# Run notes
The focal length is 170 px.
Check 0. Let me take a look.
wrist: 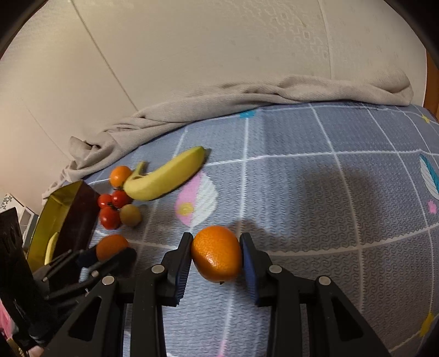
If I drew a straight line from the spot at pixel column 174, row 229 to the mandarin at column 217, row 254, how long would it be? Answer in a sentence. In the real scene, the spot at pixel column 174, row 229 and the mandarin at column 217, row 254 are separated by 8.0 centimeters, point to point.
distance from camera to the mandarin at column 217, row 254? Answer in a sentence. In camera coordinates, the mandarin at column 217, row 254 has a depth of 9.7 centimeters.
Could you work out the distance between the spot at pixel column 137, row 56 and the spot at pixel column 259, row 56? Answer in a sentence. Taking depth into account, the spot at pixel column 137, row 56 and the spot at pixel column 259, row 56 are 21.3 centimeters apart.
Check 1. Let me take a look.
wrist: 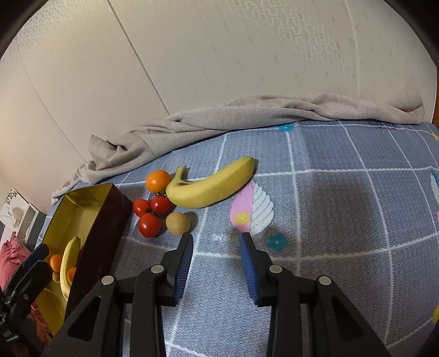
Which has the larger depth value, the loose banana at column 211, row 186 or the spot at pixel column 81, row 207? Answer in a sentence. Seen from the camera, of the loose banana at column 211, row 186 and the spot at pixel column 81, row 207 the further one is the spot at pixel column 81, row 207.
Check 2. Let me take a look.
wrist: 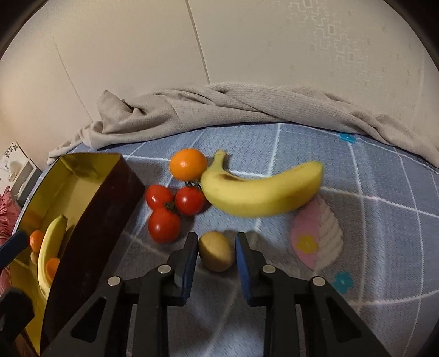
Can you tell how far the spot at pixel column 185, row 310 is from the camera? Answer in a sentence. The distance from the camera to the spot at pixel column 185, row 310 comes out to 10.4 centimeters.
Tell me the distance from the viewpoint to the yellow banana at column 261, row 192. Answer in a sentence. Along the camera's viewing axis, the yellow banana at column 261, row 192 is 12.4 centimeters out.
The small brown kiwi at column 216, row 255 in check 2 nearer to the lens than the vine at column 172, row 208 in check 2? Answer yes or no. yes
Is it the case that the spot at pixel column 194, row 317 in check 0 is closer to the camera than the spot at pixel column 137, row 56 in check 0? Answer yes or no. yes
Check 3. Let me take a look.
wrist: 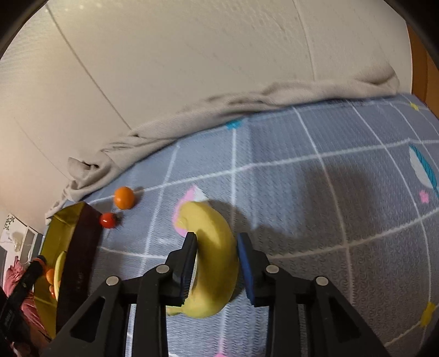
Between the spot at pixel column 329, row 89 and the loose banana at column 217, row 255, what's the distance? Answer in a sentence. The Euclidean distance from the spot at pixel column 329, row 89 to the loose banana at column 217, row 255 measures 28.6 centimeters.
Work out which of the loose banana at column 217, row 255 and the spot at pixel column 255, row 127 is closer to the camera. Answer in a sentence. In the comparison between the loose banana at column 217, row 255 and the spot at pixel column 255, row 127, the closer to the camera is the loose banana at column 217, row 255.
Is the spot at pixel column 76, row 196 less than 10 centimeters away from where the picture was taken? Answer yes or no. no
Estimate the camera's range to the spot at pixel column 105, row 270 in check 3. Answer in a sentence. Seen from the camera, the spot at pixel column 105, row 270 in check 3 lies at a depth of 18.7 centimeters.
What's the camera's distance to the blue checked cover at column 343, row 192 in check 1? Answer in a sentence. The range from the camera to the blue checked cover at column 343, row 192 in check 1 is 15.0 centimeters.
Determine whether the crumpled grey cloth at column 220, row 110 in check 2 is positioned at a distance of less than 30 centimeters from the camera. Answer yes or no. yes
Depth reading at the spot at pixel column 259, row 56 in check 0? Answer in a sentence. The spot at pixel column 259, row 56 in check 0 lies at roughly 20.3 centimeters from the camera.
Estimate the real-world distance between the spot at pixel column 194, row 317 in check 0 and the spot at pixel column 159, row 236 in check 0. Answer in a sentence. The distance of the spot at pixel column 194, row 317 in check 0 from the spot at pixel column 159, row 236 in check 0 is about 9.0 centimeters.
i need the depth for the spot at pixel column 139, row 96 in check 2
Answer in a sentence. Looking through the camera, the spot at pixel column 139, row 96 in check 2 is about 25.3 centimeters away.
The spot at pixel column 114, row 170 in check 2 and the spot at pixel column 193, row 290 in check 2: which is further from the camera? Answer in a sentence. Between the spot at pixel column 114, row 170 in check 2 and the spot at pixel column 193, row 290 in check 2, the object deeper in the scene is the spot at pixel column 114, row 170 in check 2.
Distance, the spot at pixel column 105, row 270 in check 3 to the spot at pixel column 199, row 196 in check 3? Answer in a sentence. The segment joining the spot at pixel column 105, row 270 in check 3 and the spot at pixel column 199, row 196 in check 3 has a length of 17.9 centimeters.
